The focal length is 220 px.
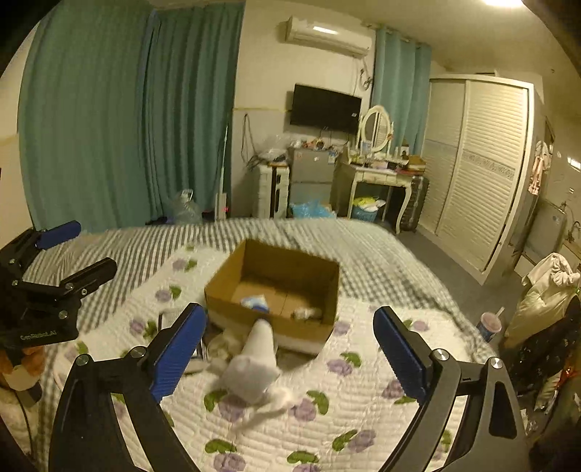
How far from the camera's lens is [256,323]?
1.050 feet

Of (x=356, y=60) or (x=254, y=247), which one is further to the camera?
(x=356, y=60)

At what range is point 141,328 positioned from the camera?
368 millimetres

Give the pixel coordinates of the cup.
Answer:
[488,325]

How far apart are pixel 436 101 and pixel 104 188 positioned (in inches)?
134.41

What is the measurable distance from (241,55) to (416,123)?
2107 mm

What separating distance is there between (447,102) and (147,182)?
3.406 metres

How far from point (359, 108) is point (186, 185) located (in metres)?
1.970

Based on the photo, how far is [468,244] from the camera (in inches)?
69.70

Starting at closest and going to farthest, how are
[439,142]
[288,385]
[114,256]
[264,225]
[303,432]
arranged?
[303,432]
[288,385]
[114,256]
[264,225]
[439,142]

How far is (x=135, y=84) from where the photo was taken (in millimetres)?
1256

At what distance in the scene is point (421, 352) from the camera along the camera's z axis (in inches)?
2.85

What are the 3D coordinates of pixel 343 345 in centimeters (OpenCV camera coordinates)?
(10.6, 20.4, 40.8)

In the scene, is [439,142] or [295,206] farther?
[439,142]

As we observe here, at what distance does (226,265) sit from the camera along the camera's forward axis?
40.8 centimetres

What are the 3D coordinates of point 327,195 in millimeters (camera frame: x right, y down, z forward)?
(351, -453, 2059)

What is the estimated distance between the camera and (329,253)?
655 millimetres

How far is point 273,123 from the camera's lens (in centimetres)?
194.0
